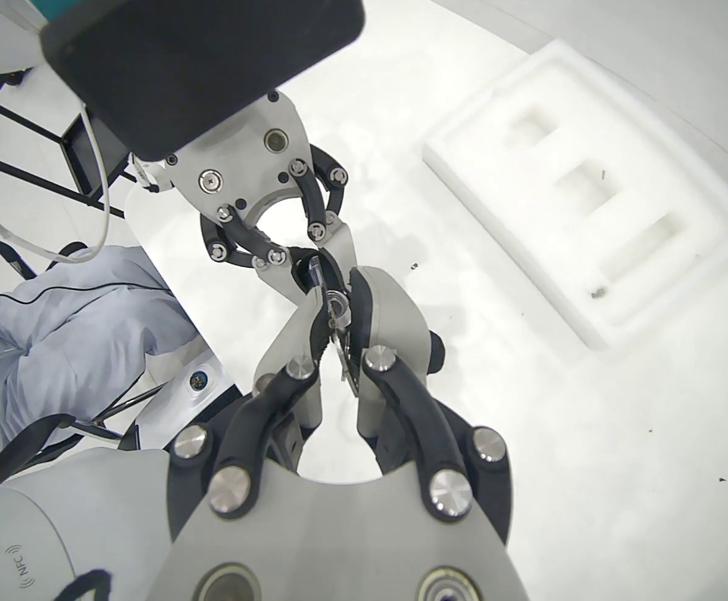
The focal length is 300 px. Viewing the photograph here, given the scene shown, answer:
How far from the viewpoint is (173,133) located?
6.5cm

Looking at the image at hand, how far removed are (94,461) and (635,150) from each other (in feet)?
2.352

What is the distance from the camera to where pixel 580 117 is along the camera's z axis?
306 mm

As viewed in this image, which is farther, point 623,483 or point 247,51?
point 623,483

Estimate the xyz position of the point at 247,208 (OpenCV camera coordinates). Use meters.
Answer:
(-0.061, -0.048, 0.148)

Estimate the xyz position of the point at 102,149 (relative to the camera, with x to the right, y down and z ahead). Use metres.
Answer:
(-0.777, -0.445, 0.777)

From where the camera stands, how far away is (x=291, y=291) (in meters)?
0.166

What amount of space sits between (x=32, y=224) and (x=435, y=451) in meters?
2.199

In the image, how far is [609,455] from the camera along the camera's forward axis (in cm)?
30.2

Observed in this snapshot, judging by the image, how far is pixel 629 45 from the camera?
0.853 metres

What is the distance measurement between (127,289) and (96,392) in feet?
0.763

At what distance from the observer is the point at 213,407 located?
0.700 m

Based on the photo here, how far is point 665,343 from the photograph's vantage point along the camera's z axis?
0.300 m

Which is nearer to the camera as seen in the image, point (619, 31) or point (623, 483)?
point (623, 483)

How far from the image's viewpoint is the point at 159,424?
2.374ft

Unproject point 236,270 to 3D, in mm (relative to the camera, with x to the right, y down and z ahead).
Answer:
(-191, -46, 424)

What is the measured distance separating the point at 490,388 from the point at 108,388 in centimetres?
75.7

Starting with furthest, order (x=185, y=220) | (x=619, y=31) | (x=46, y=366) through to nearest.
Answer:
1. (x=619, y=31)
2. (x=46, y=366)
3. (x=185, y=220)

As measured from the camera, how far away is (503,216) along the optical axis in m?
0.309

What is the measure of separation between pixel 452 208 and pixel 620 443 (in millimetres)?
316

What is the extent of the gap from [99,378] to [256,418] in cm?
75.4

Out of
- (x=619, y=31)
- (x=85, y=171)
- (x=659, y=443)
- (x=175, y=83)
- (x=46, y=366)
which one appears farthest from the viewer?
(x=619, y=31)

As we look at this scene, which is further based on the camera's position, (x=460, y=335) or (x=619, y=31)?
(x=619, y=31)
